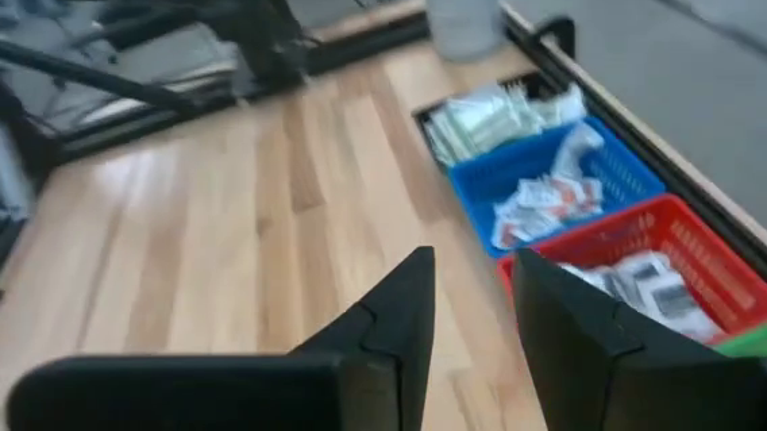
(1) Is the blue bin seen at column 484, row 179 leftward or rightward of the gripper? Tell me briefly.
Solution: Right, judging by the image.
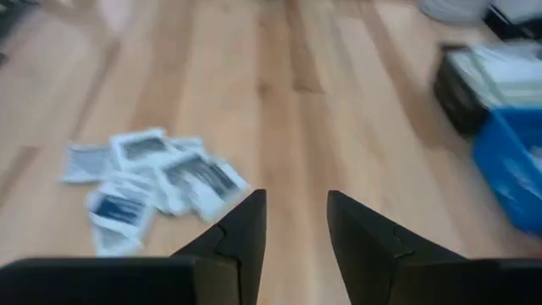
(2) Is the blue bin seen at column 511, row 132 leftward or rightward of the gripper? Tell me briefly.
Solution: Right, judging by the image.
